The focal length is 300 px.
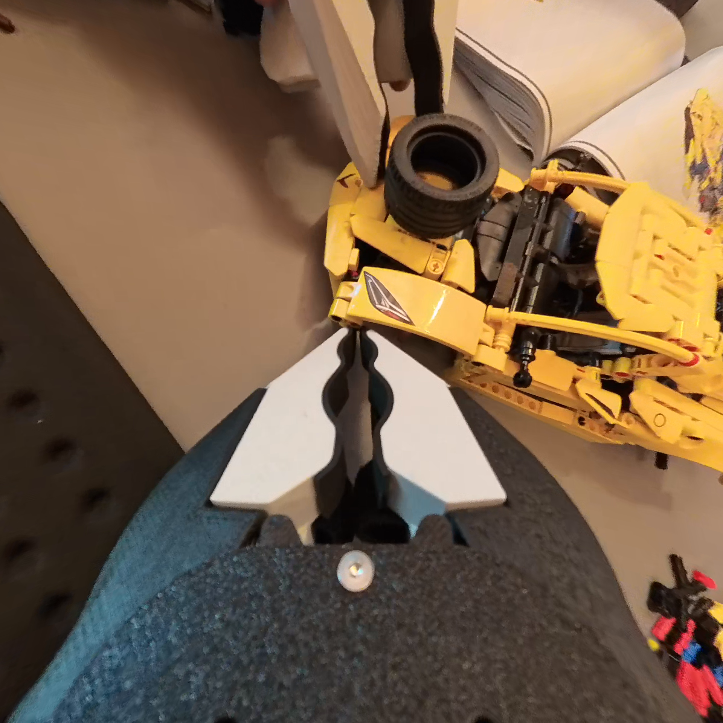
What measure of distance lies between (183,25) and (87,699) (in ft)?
0.897

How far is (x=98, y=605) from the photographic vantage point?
49 millimetres

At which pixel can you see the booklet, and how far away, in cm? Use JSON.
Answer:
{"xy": [586, 78], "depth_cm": 21.1}

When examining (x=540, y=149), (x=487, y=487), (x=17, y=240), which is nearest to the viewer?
(x=487, y=487)

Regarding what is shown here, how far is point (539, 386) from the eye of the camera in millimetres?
137

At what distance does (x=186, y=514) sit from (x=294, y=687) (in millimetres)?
37

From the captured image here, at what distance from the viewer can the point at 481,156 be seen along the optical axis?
4.69 inches

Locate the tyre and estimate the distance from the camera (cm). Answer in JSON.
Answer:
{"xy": [440, 176], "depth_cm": 13.2}

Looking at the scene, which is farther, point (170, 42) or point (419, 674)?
point (170, 42)

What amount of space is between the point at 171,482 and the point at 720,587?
0.302 metres

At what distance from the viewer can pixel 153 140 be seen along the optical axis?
15.5cm

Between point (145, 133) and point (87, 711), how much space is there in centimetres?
21.2

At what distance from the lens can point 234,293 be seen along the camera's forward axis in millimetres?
151

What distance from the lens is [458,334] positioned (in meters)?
0.123

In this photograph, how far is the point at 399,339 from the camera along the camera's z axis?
167mm

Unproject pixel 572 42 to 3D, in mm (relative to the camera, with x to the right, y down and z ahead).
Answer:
(152, -230, 219)

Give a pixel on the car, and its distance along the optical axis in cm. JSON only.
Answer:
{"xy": [548, 297], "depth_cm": 14.2}

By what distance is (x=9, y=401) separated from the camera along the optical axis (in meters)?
0.106

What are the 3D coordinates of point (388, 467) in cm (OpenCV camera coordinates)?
(0.6, 2.5, 7.1)

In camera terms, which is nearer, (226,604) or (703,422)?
(226,604)
